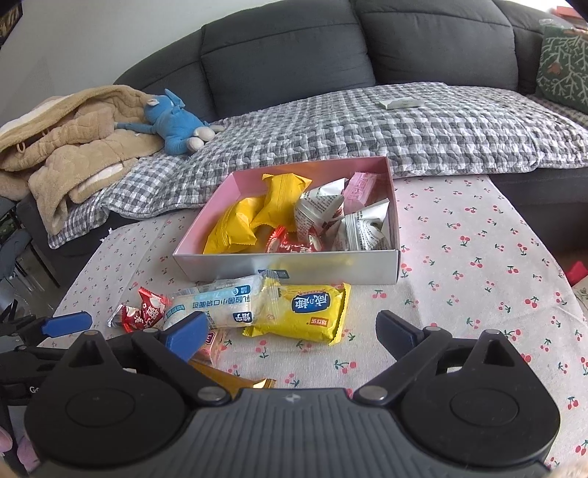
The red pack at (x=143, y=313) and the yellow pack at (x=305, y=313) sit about 19 cm from each other.
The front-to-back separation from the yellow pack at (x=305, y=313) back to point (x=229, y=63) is 55 cm.
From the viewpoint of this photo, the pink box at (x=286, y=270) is 28 cm away.
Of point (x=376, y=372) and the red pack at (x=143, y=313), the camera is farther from the red pack at (x=143, y=313).
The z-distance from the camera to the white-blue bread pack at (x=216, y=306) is 23 cm.
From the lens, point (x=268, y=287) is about 24 cm away.
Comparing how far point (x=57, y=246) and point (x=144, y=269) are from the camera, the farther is point (x=57, y=246).
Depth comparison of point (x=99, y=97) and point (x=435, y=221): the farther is point (x=99, y=97).
